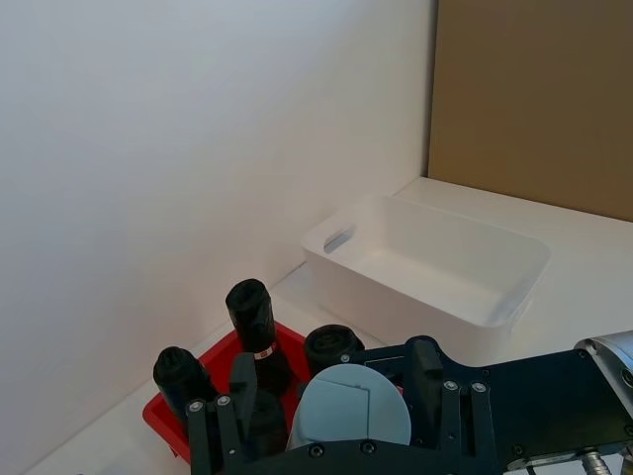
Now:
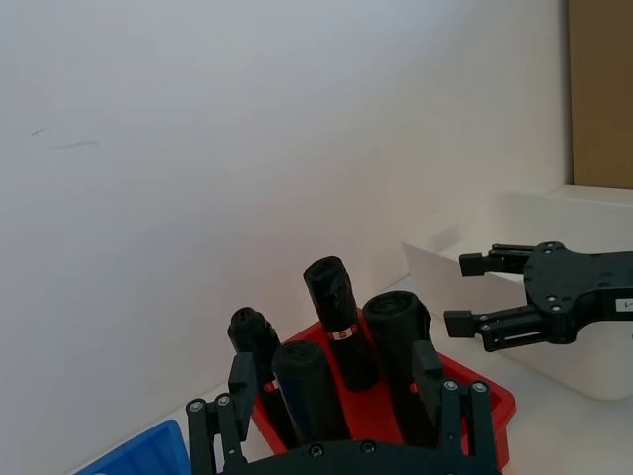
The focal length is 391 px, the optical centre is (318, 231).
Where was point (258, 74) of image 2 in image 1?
[159, 64]
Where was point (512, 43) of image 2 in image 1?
[395, 47]
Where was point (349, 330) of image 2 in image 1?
[270, 348]
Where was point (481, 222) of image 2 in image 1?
[366, 220]
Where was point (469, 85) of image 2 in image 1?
[359, 85]
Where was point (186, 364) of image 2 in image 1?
[73, 395]
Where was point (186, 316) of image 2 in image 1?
[72, 344]
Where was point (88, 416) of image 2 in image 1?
out of view
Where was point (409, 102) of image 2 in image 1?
[309, 100]
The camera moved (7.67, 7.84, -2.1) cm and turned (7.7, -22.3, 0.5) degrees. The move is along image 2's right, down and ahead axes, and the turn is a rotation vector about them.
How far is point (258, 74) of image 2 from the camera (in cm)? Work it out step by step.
Same point in image 1: (159, 64)
Lens distortion: small
Without the rotation = (159, 64) rotated by (-7.7, 22.3, -0.5) degrees = (321, 134)
Parallax in x = 321 - 258 = 63 px
Pixels from centre = 321 - 318 = 3 px
Depth = (focal length * move right - pixels from centre * move ahead) / parallax = (391 * 7.67 - 3 * (-2.1)) / 63 = (2998.97 - (-6.3)) / 63 = 3005.27 / 63 = 47.7 cm
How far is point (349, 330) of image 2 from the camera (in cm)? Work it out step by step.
Same point in image 1: (270, 348)
Lens distortion: small
Without the rotation = (270, 348) rotated by (-7.7, 22.3, -0.5) degrees = (428, 413)
Parallax in y = 413 - 330 = 83 px
Pixels from centre = 413 - 231 = 182 px
Depth = (focal length * move down - pixels from centre * move ahead) / parallax = (391 * 7.84 - 182 * (-2.1)) / 83 = (3065.44 - (-382.2)) / 83 = 3447.64 / 83 = 41.5 cm
